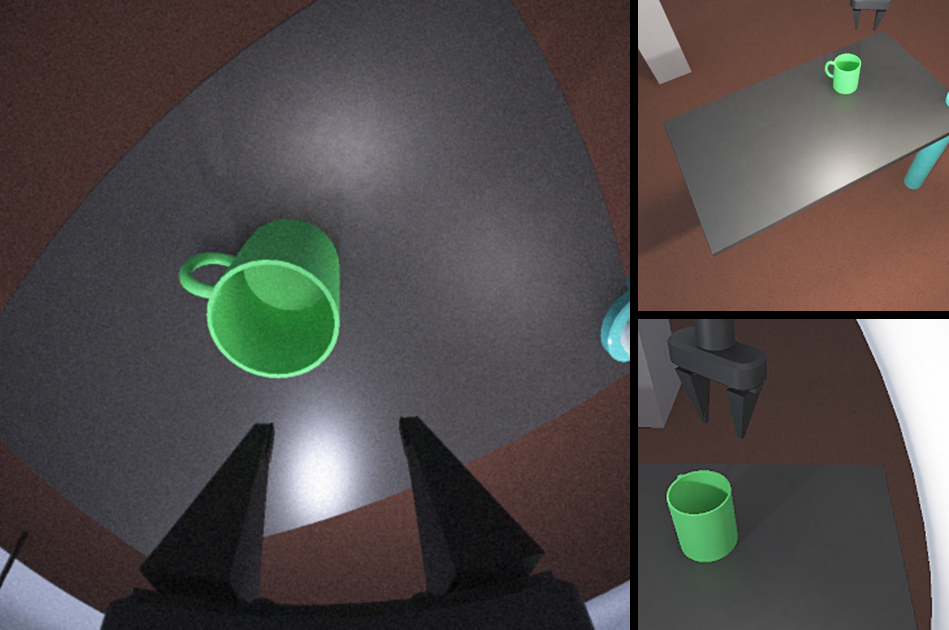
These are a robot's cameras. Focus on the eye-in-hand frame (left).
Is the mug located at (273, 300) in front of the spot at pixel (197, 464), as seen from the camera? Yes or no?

yes

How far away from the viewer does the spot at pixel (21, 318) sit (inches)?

15.9in

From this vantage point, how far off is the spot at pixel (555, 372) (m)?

0.396m

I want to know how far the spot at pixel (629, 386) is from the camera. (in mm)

1162mm

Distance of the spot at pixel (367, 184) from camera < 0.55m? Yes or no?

yes

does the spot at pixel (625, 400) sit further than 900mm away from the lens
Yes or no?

yes

